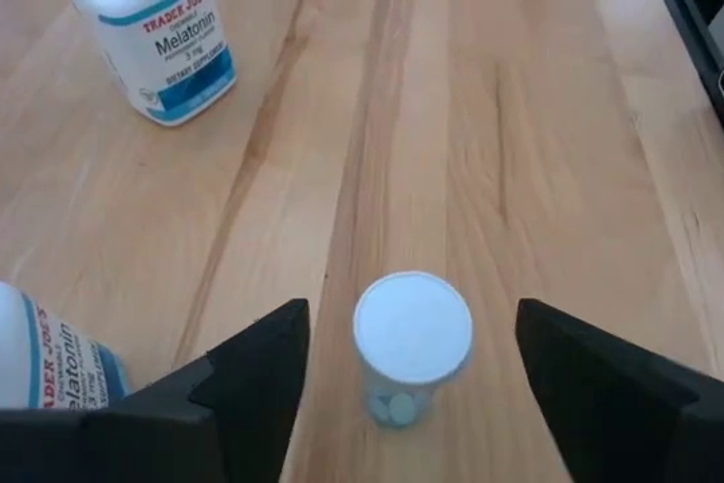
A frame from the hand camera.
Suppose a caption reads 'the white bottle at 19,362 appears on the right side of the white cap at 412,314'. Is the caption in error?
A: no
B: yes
B
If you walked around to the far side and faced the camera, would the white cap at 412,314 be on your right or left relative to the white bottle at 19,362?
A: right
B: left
B
